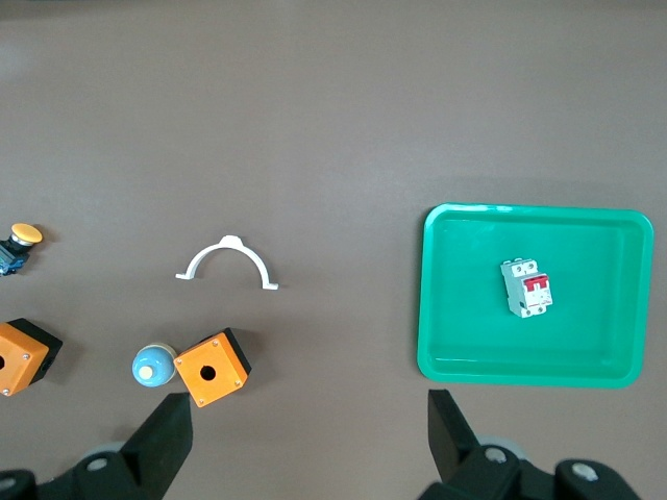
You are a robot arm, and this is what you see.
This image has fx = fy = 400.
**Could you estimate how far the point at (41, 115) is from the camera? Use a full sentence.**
The camera depth at the point at (41, 115) is 60.0 cm.

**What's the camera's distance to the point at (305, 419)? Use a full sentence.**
The camera's distance to the point at (305, 419) comes out to 62.8 cm.

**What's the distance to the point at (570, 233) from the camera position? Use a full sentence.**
The point at (570, 233) appears at a camera distance of 60.2 cm.

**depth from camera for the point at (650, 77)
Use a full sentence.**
From the viewpoint of this photo, the point at (650, 77) is 58.5 cm away.

